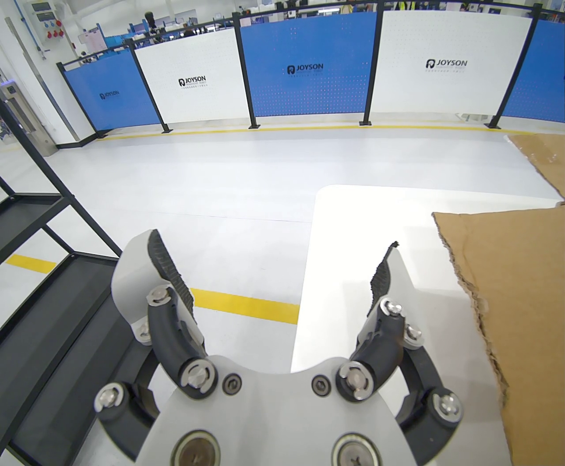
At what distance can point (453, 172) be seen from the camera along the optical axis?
5.295ft

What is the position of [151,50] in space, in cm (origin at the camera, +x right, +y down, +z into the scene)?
(-150.5, -226.8, 241.1)

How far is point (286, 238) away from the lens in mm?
1340

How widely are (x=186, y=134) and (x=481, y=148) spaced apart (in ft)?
10.87

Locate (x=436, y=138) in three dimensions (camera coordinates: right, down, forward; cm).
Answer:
(162.0, -98.3, 203.2)

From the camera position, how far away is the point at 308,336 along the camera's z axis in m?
0.27

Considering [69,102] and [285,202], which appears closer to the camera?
[285,202]

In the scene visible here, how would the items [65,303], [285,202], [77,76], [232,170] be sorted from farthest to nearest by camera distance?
[77,76], [232,170], [285,202], [65,303]

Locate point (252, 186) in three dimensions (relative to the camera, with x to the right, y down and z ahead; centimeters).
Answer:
(-18.3, -42.5, 178.5)

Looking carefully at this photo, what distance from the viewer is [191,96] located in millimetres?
2708

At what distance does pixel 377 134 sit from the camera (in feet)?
7.26

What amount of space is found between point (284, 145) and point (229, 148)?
2.050 feet

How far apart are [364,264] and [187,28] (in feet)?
10.69

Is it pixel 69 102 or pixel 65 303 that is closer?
pixel 65 303

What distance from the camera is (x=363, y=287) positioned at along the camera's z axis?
0.31 meters

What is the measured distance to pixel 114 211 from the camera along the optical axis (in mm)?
1769

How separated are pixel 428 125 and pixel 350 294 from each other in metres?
2.83

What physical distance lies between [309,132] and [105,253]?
7.500 ft

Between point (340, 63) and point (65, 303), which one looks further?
point (340, 63)

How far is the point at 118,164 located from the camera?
2454 millimetres

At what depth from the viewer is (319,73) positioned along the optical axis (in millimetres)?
2241

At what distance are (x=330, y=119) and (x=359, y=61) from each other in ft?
2.08

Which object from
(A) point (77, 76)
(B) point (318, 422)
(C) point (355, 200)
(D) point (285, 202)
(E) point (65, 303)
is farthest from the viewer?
(A) point (77, 76)
